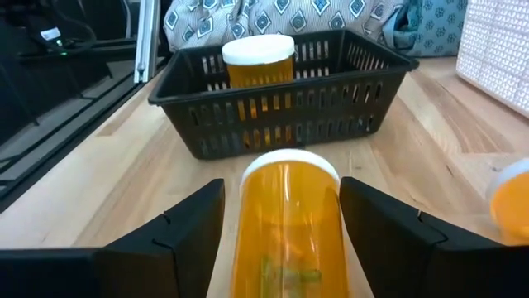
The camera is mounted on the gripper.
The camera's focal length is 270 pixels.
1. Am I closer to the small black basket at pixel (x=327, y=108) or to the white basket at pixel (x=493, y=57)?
the small black basket
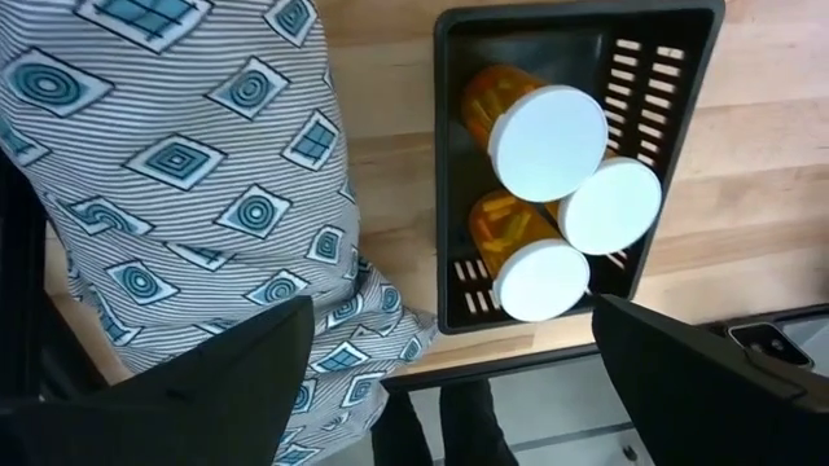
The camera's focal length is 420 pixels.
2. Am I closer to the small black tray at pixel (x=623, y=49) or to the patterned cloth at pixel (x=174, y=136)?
the patterned cloth
